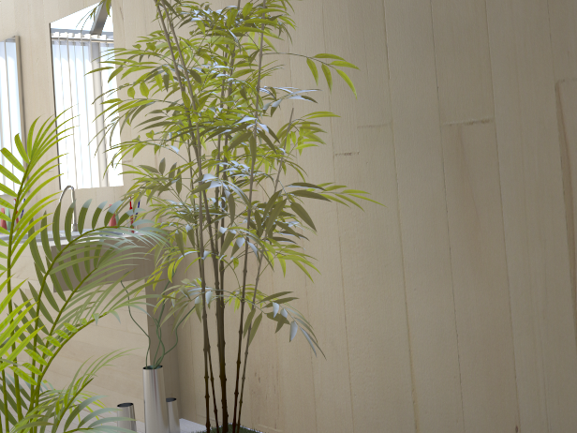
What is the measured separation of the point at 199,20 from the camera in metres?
2.03

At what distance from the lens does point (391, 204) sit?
253 cm

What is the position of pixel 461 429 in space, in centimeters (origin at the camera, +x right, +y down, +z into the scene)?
(49, 60, 241)

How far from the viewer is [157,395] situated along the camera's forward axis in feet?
10.4

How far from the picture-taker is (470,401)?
7.80 ft

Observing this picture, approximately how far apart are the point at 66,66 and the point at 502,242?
2637 millimetres

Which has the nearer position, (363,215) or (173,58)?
(173,58)

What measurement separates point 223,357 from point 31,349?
1.89ft

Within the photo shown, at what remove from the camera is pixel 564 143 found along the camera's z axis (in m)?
2.08

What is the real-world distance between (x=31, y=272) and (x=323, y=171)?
1.31 metres

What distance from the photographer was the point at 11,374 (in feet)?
14.9

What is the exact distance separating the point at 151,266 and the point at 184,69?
1467mm

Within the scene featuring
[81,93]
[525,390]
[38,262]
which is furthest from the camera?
[81,93]

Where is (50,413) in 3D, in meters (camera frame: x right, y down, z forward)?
(-0.55, 0.45, 1.94)

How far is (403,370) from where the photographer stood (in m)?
2.56

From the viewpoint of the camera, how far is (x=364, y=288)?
8.69 ft

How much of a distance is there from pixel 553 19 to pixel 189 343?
201 centimetres

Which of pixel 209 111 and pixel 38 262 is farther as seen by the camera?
pixel 209 111

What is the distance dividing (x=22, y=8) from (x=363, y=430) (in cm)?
302

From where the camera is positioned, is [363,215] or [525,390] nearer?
[525,390]

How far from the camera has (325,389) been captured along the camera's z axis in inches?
112

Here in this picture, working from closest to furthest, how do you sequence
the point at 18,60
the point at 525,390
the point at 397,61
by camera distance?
the point at 525,390
the point at 397,61
the point at 18,60

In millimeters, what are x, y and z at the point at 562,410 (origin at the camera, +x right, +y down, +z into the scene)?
(692, 488, 2162)
